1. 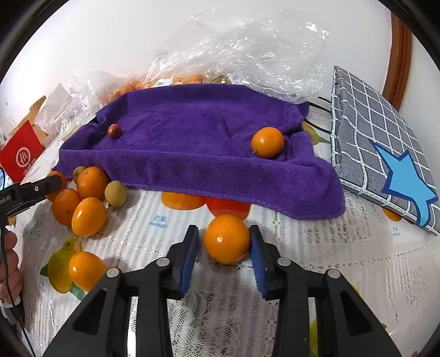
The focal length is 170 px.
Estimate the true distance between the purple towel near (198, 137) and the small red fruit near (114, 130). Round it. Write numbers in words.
five inches
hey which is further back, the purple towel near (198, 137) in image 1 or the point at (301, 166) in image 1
the purple towel near (198, 137) in image 1
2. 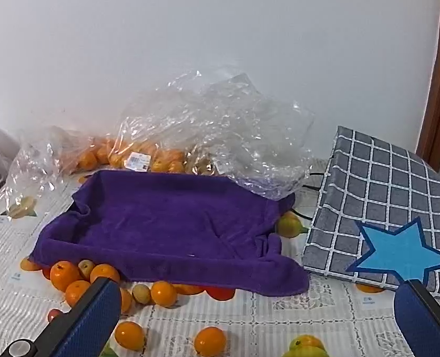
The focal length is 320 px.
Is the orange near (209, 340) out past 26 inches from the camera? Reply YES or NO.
NO
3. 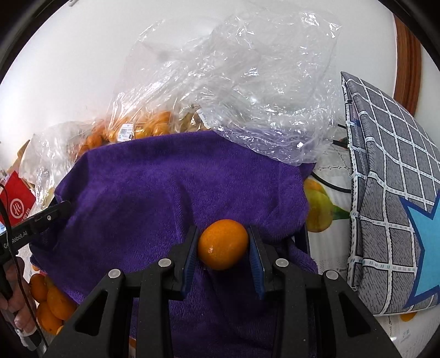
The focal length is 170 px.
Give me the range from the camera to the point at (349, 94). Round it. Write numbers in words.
six inches
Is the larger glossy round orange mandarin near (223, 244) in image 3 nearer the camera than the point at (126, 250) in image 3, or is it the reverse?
the larger glossy round orange mandarin near (223, 244) in image 3
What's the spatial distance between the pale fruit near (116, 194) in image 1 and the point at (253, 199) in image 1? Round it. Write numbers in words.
five inches
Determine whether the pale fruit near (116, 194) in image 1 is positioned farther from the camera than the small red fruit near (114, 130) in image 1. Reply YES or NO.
NO
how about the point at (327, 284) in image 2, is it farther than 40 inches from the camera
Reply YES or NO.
NO
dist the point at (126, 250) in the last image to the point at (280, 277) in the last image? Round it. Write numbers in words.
five inches
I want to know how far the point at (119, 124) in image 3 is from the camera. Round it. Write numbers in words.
eleven inches
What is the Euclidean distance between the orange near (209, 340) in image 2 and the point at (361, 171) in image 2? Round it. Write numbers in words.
fifteen inches
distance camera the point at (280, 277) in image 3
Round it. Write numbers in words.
three inches
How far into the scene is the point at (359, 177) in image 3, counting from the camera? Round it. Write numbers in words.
five inches
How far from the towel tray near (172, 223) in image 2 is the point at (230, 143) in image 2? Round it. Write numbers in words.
seven inches
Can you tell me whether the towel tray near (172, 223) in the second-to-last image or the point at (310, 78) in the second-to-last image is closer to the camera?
the towel tray near (172, 223) in the second-to-last image
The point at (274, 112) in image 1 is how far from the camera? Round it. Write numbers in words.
nine inches
